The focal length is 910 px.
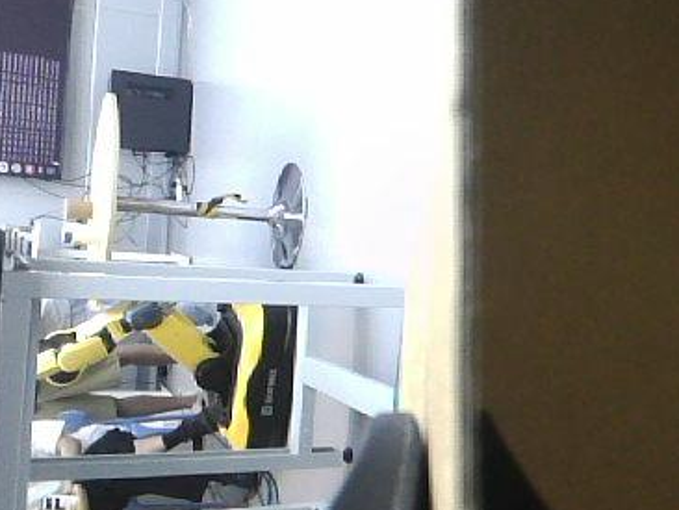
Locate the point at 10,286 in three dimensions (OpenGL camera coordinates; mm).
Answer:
(-579, -55, -1704)

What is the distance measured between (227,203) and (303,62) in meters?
0.760

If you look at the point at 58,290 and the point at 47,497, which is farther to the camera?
the point at 47,497

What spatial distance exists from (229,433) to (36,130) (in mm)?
2515

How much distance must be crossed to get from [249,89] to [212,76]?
805mm

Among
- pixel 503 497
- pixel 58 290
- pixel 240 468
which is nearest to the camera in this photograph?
pixel 503 497

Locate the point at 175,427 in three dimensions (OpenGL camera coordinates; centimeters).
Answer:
(-64.0, -68.0, -371.6)

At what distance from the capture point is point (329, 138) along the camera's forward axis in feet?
10.965

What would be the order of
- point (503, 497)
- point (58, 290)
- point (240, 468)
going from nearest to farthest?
point (503, 497)
point (58, 290)
point (240, 468)

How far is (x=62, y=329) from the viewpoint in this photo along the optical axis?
3578 millimetres

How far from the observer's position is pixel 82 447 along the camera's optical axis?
3.672 meters

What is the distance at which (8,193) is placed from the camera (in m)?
5.223

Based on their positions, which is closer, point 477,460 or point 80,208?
point 477,460

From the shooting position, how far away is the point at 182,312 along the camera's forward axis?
3.621 m

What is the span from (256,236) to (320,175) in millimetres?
621

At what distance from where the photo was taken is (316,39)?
11.683 feet

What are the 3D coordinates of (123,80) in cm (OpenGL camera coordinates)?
(-121.5, 99.3, -535.3)

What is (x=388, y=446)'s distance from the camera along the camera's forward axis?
0.105 m

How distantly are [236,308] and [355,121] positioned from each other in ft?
3.022

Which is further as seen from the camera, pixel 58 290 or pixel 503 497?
pixel 58 290

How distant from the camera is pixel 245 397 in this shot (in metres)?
3.470

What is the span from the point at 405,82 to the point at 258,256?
4.425ft

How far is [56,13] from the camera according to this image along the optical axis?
523.8cm
